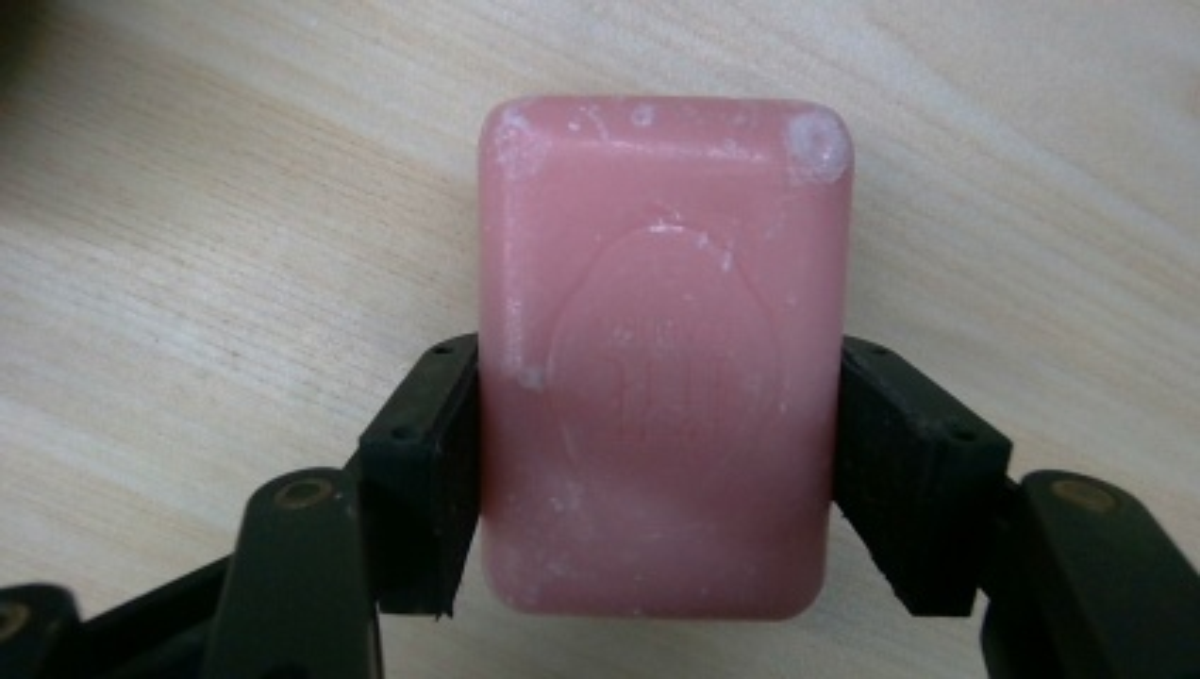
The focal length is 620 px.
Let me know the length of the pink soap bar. 6.6 cm.
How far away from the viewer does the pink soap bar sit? 7.2 cm.
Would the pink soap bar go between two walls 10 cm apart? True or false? True.
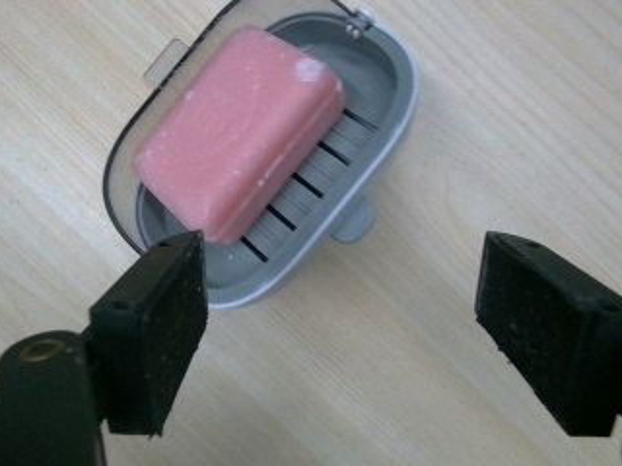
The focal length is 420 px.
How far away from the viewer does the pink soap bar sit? 15.5 cm.
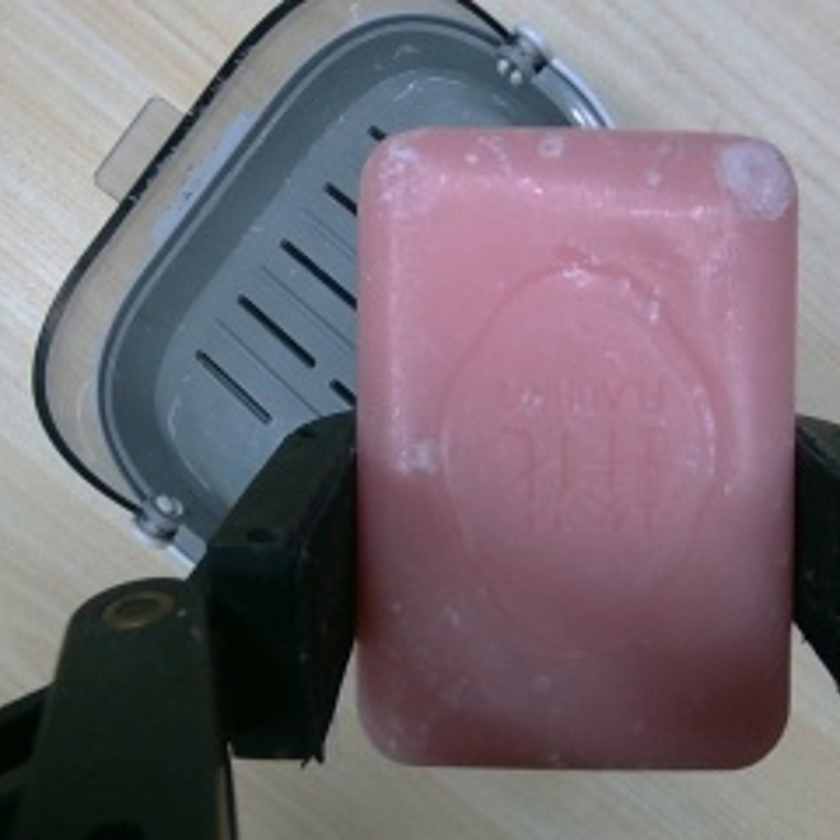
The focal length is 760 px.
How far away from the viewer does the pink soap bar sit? 8.1 cm.
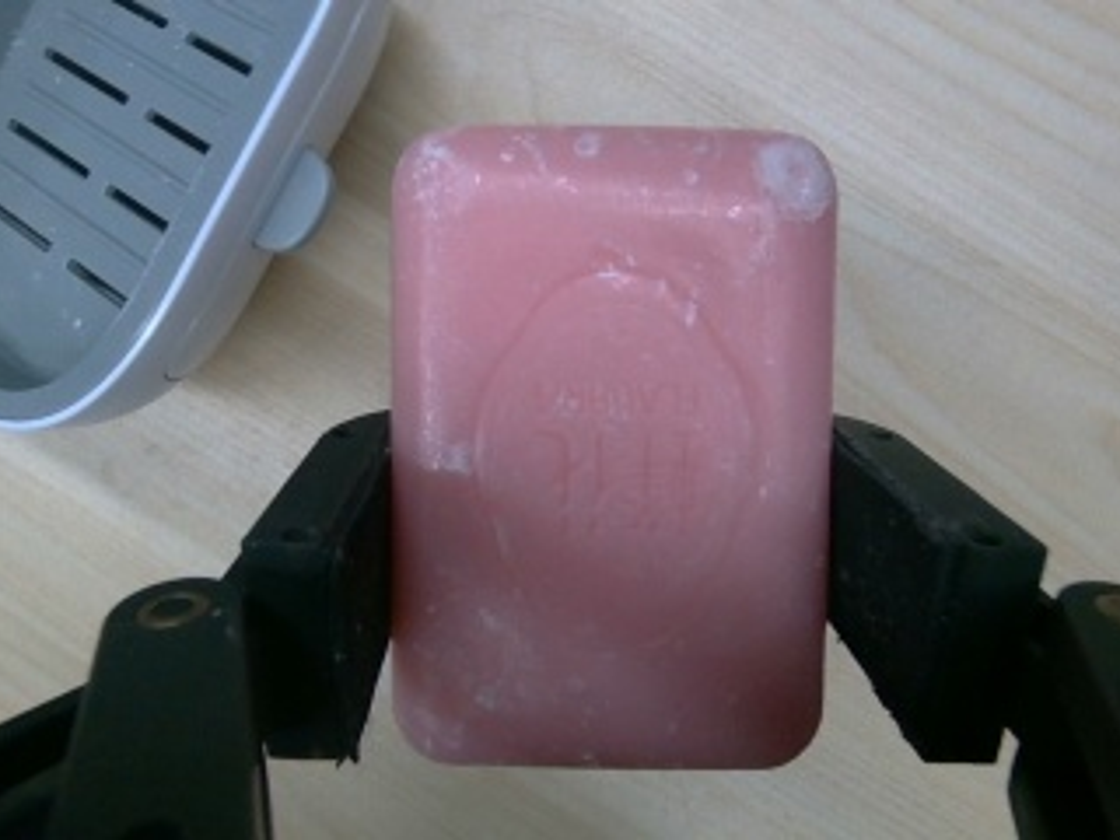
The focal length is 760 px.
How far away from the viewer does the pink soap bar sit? 8.0 cm.
